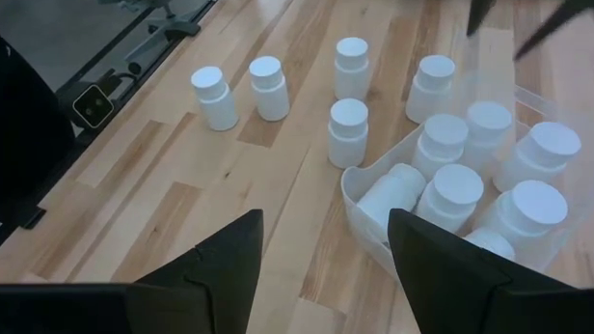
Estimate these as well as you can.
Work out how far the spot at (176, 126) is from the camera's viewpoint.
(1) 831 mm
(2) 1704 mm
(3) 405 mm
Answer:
3
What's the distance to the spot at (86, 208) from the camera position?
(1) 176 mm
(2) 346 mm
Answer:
2
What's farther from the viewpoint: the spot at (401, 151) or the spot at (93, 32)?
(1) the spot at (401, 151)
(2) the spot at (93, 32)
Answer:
2
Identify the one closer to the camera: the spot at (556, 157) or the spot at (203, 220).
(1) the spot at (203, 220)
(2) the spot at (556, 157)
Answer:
2
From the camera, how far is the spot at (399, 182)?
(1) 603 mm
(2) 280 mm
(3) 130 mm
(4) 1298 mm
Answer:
2
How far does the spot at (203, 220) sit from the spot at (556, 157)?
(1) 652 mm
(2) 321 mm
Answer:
2
